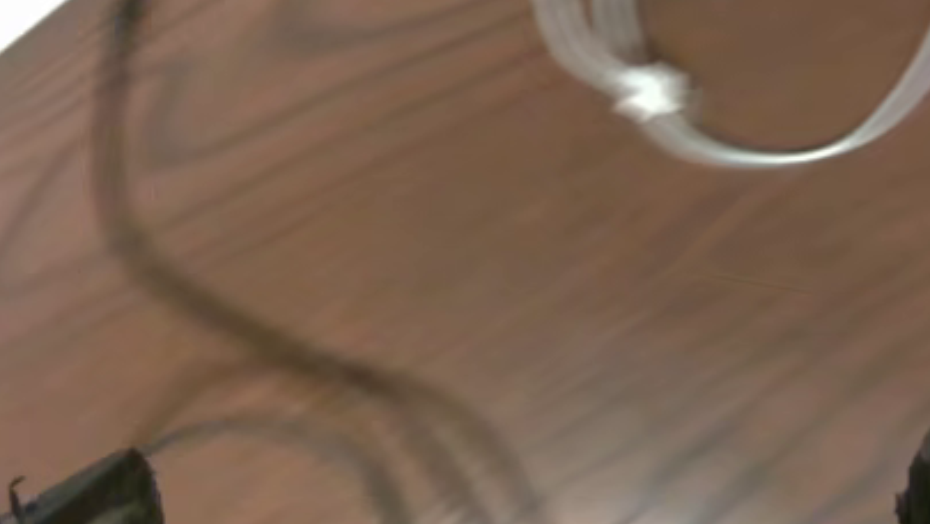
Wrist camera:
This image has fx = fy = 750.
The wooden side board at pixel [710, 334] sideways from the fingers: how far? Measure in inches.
Centering the tool tip on the wooden side board at pixel [710, 334] calls for a sideways translation of 2.8 in right.
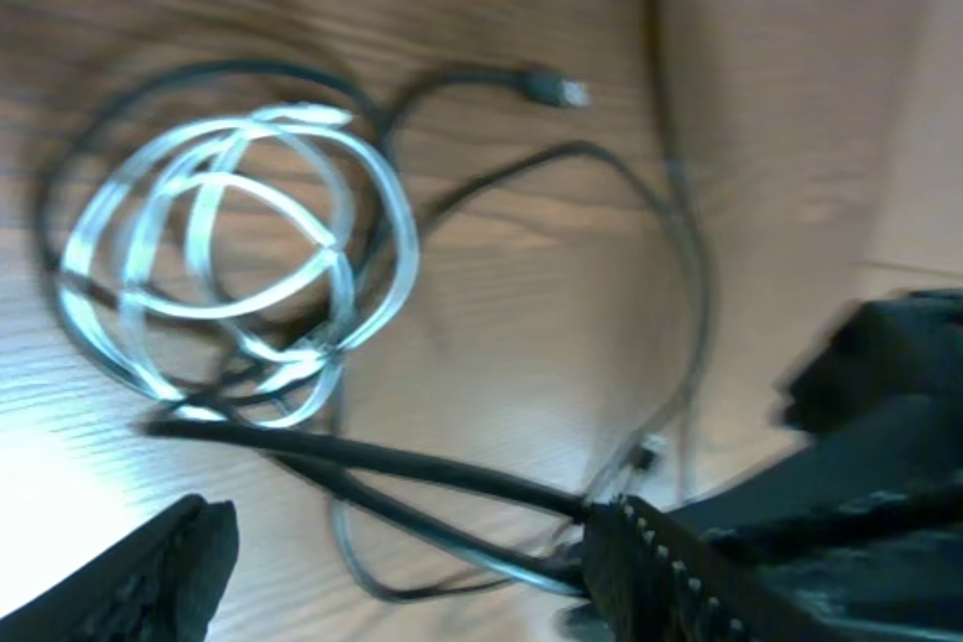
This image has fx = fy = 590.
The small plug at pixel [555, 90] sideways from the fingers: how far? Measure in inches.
Centering the tool tip on the small plug at pixel [555, 90] calls for a sideways translation of 2.8 in right.
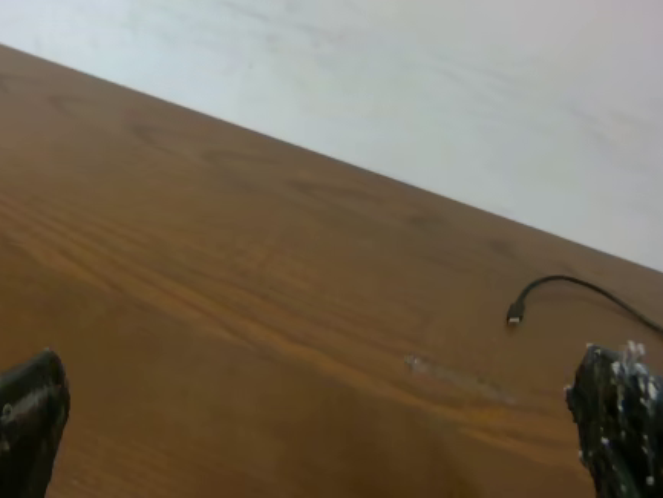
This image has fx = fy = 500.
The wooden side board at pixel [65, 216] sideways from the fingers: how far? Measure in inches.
Centering the tool tip on the wooden side board at pixel [65, 216] calls for a sideways translation of 8.1 in left.
